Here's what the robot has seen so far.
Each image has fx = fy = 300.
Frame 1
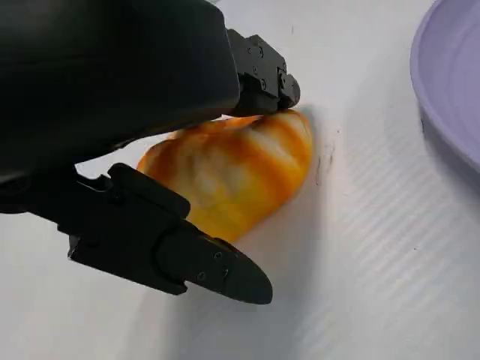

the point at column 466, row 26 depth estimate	0.147 metres
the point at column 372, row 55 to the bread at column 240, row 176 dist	0.127 metres
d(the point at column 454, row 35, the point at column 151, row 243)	0.171 metres
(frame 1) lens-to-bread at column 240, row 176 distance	0.133 metres
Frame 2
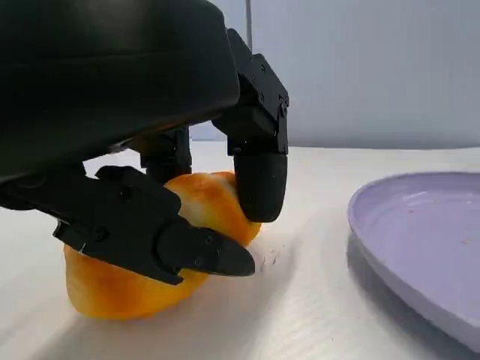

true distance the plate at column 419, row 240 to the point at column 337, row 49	0.316 metres
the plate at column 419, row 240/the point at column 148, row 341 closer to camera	the point at column 148, row 341
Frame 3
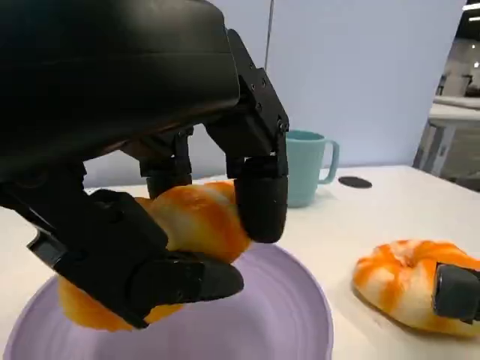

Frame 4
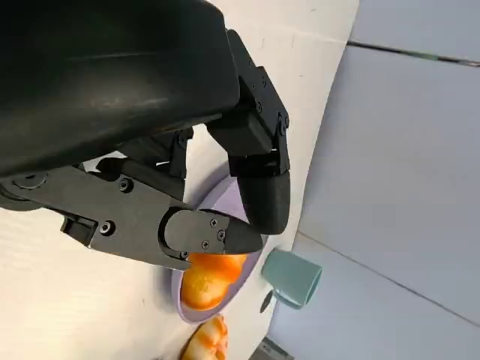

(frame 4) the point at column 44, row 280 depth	0.173 metres
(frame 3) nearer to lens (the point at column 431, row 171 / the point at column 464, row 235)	the point at column 464, row 235
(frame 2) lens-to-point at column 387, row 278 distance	0.135 metres
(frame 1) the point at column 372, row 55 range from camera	0.188 metres
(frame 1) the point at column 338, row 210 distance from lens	0.136 metres
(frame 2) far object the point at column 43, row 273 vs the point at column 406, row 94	the point at column 406, row 94
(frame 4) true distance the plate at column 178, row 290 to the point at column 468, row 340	0.547 metres
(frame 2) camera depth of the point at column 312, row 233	0.213 metres
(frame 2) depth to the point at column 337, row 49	0.411 metres
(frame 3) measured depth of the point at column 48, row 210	0.069 metres
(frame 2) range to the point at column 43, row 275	0.173 metres
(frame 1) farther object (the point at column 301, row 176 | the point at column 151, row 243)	the point at column 301, row 176
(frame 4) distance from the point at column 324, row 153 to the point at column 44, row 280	0.501 metres
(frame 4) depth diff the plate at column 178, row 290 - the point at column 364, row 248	-0.318 metres
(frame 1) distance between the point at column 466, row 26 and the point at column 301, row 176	0.113 metres
